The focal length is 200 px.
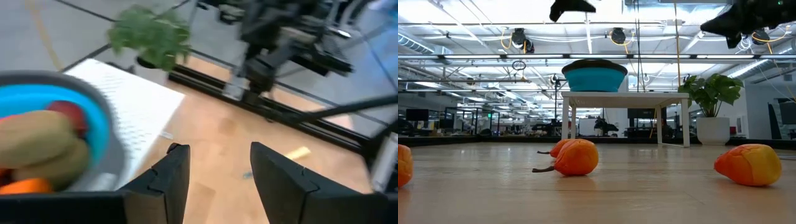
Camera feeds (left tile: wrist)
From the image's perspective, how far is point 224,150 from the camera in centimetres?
49.5

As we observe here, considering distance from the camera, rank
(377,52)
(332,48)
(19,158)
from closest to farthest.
(19,158) → (332,48) → (377,52)

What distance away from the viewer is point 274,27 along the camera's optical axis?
328 millimetres

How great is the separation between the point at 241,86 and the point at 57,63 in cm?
196.0

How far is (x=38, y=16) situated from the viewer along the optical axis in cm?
238.2

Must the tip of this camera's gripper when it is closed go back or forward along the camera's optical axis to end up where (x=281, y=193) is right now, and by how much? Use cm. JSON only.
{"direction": "back", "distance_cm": 3.7}

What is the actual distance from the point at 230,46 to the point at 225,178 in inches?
104.62

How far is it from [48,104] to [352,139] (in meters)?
0.74

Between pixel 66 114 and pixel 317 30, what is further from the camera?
pixel 317 30

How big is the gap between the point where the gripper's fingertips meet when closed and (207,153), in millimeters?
378

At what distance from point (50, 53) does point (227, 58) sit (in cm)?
194.0

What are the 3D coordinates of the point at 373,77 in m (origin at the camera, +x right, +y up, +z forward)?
(2.629, 0.564, 3.015)

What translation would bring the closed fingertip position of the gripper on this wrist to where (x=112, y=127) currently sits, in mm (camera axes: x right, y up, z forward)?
(-104, 4, 104)

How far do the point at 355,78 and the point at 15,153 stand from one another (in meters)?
3.65

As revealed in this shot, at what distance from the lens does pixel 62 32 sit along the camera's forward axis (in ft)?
7.36

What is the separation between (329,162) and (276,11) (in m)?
0.43

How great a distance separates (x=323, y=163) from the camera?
0.53 metres

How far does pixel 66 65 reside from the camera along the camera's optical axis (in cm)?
188.5

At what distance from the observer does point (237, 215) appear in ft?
1.29

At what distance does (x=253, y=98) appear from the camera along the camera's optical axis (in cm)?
60.1

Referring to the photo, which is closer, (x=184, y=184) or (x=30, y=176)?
(x=184, y=184)

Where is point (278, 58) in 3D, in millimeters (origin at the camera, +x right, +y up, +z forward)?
(213, 152, 544)

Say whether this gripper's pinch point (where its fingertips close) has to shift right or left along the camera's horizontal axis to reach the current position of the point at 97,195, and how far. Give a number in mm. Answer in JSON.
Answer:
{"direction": "left", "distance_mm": 28}

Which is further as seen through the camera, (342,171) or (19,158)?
(342,171)

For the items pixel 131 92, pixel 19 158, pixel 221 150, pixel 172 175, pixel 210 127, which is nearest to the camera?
pixel 172 175

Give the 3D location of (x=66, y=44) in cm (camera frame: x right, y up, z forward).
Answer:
(-142.2, 74.7, 211.8)

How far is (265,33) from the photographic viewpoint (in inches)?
13.09
